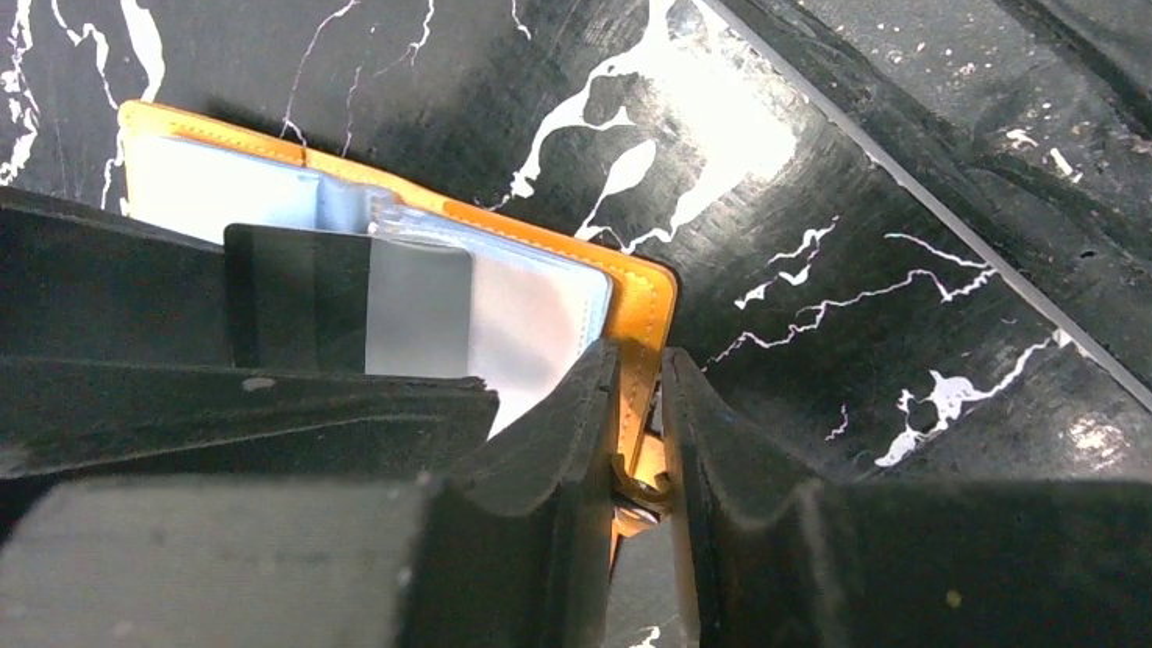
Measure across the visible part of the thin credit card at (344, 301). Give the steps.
Real span ≈ 5.6 cm
Edge pixels: (226, 295), (471, 308)
Apparent span = √((471 - 226)² + (308 - 295)²) = 245 px
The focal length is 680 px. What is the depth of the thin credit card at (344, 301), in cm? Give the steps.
Depth = focal length × real span / apparent span = 680 × 5.6 / 245 = 15.5 cm
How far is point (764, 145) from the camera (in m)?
0.131
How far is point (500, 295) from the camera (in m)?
0.148
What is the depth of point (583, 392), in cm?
11.0
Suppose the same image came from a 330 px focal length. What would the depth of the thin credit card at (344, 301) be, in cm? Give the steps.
Depth = focal length × real span / apparent span = 330 × 5.6 / 245 = 7.5 cm
